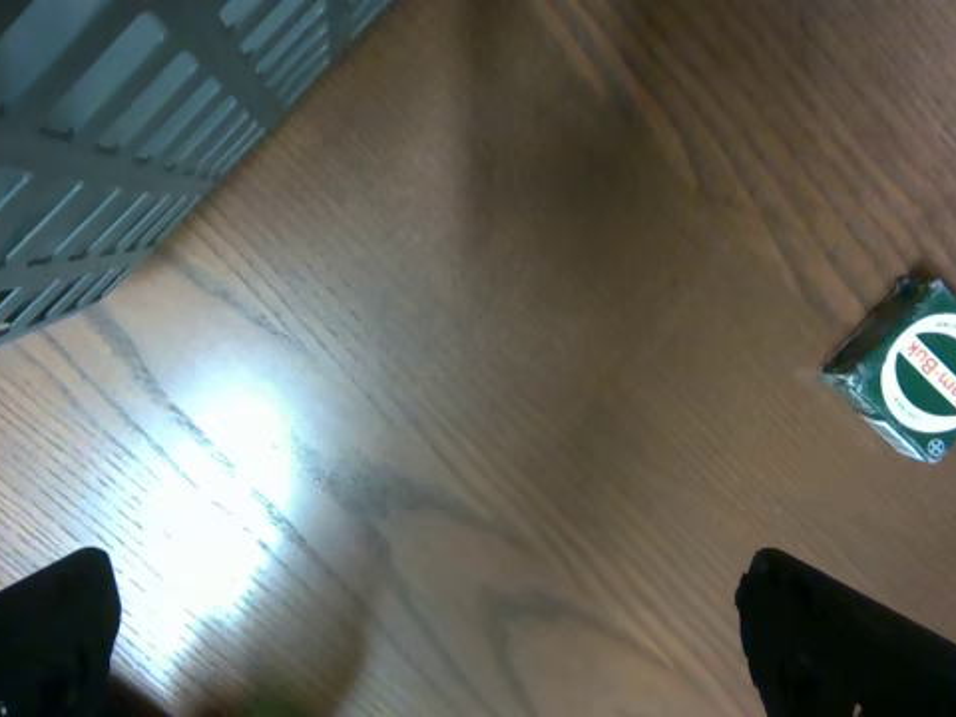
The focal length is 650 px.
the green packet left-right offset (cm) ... 23 to the right
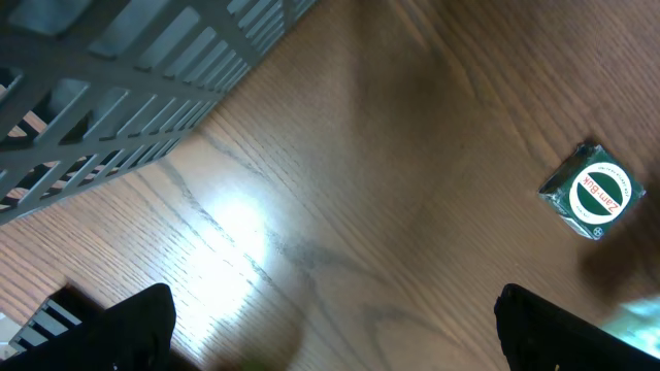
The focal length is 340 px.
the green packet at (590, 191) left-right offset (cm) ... 23 to the right
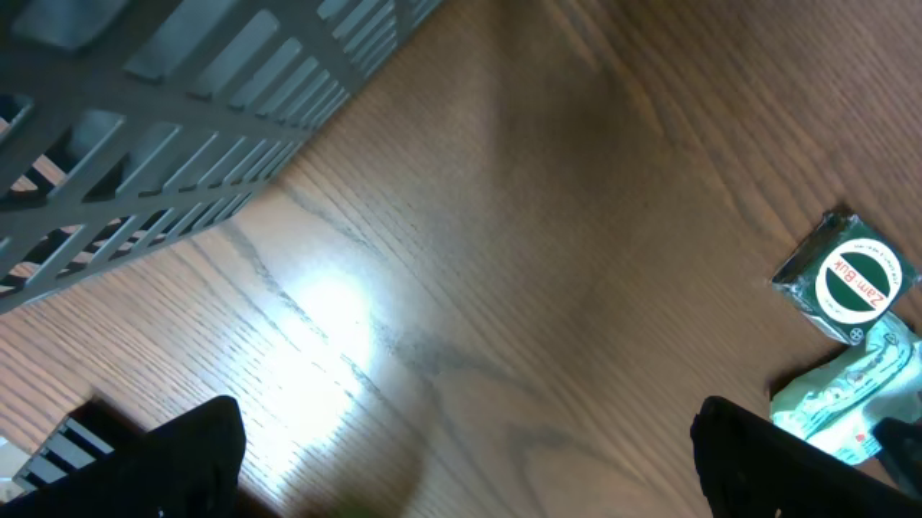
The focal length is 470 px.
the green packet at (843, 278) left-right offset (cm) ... 24 to the right
